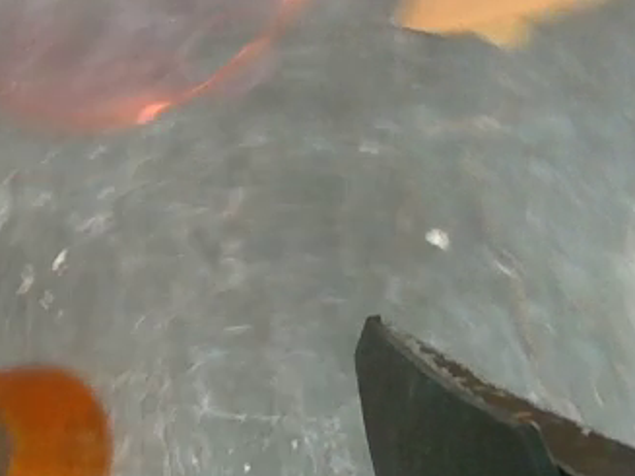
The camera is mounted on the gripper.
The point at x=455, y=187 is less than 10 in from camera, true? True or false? False
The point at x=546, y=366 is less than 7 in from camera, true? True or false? False
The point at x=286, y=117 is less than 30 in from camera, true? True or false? True
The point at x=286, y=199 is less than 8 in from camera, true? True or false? False
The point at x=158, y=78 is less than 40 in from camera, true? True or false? True
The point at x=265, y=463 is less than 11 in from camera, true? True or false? False
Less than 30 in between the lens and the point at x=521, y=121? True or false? True
